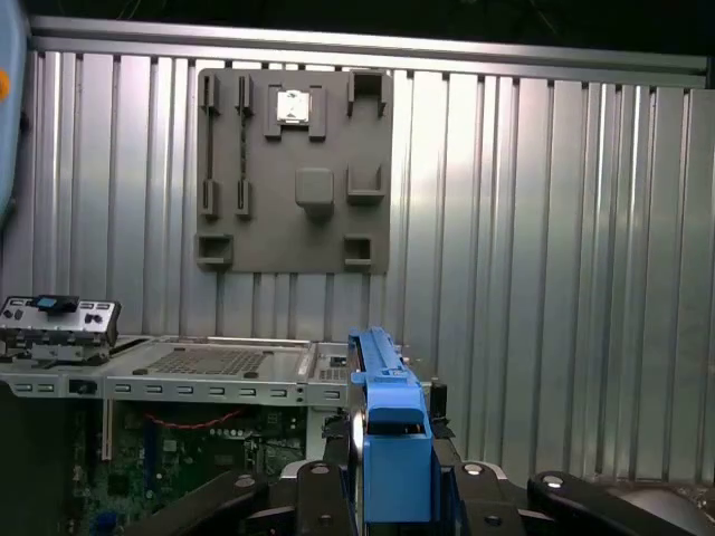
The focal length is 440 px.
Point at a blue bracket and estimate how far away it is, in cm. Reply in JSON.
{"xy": [398, 438], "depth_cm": 13.3}
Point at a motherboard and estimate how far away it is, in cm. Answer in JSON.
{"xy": [170, 447], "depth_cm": 46.7}
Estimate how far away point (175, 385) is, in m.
0.311
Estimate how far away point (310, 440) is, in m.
0.334
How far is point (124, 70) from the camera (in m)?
0.472
